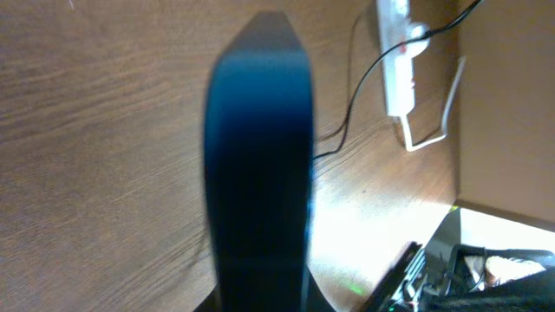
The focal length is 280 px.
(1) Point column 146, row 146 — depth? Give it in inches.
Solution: 9.6
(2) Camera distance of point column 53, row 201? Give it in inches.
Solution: 8.0
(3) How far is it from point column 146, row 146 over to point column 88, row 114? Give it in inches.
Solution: 1.9
